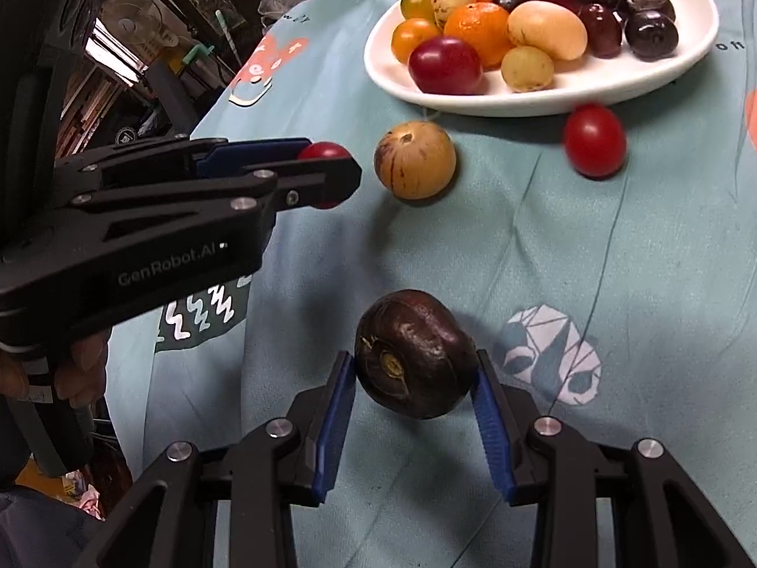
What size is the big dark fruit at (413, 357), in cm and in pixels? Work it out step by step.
Actual size: about 4.3 cm
Opposite edges: (370, 307), (455, 406)
Size in pixels = sqrt((455 - 370)^2 + (406 - 307)^2) = 130 px
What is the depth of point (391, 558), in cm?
11.4
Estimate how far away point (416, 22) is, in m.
0.195
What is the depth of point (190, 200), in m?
0.081
